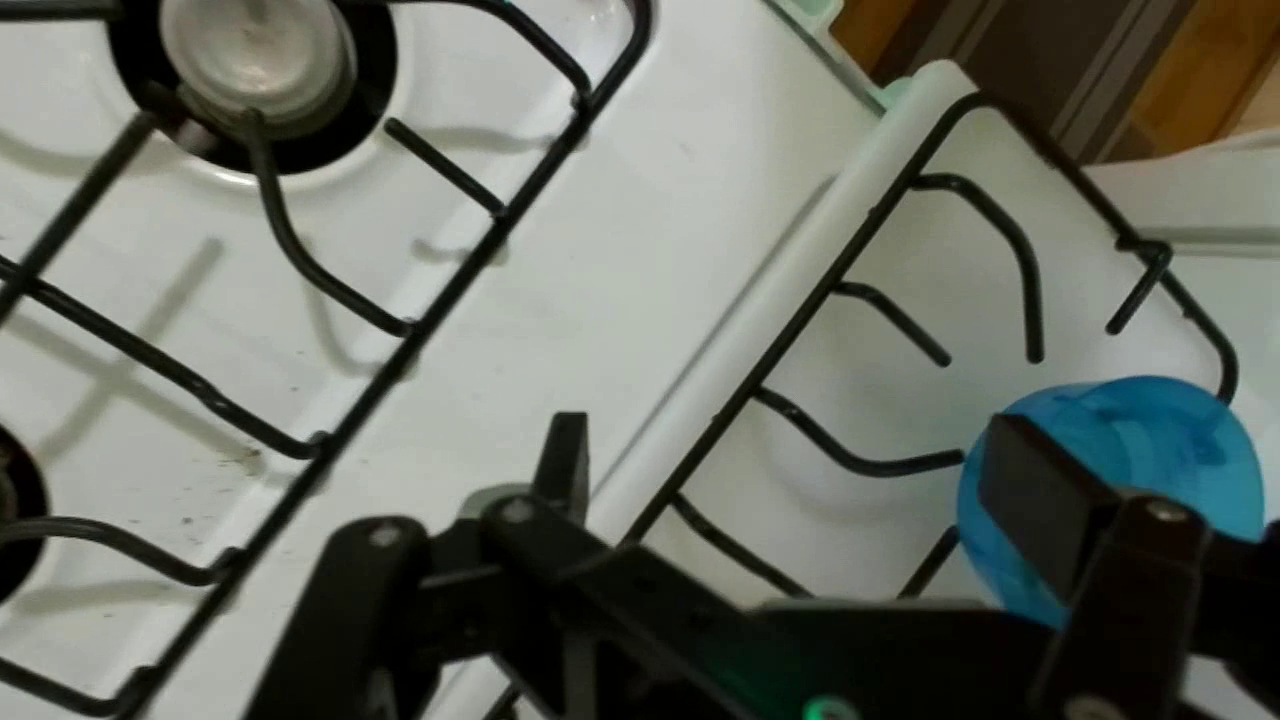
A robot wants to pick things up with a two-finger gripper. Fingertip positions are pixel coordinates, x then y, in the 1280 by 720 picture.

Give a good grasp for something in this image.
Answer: [[1077, 259], [1087, 344]]

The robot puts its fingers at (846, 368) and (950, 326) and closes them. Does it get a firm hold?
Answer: Yes

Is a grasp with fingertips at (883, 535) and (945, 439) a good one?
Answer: No

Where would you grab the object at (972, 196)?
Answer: [[769, 471], [840, 389]]

